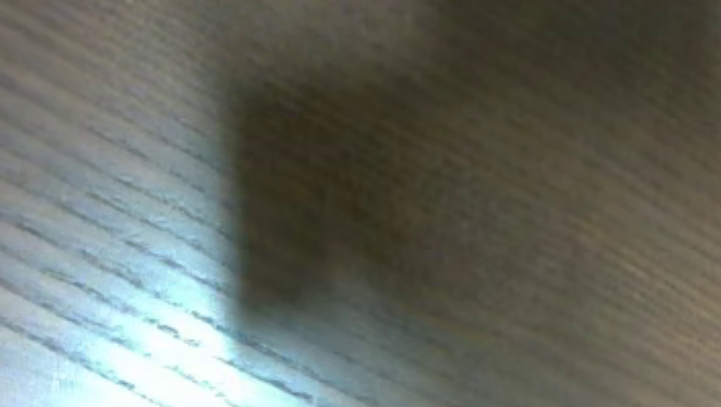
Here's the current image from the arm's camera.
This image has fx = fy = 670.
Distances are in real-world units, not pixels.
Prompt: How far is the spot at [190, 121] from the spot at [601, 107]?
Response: 3.9 inches

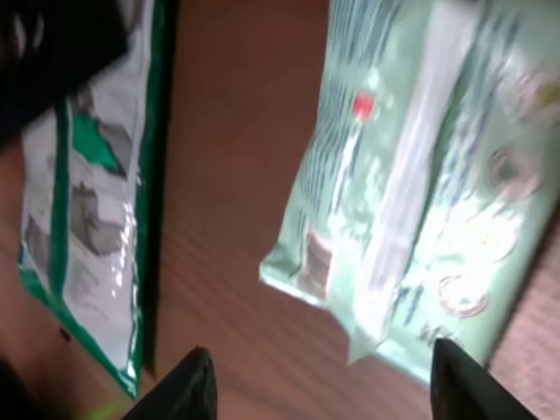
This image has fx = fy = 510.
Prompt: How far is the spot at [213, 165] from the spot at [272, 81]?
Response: 1.9 inches

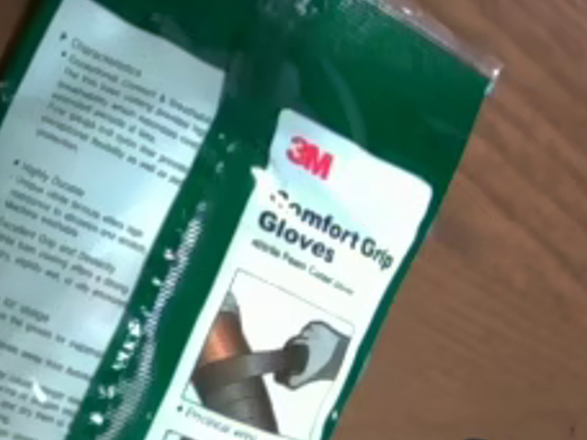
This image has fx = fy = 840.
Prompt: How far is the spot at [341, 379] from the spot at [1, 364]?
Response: 4.1 inches

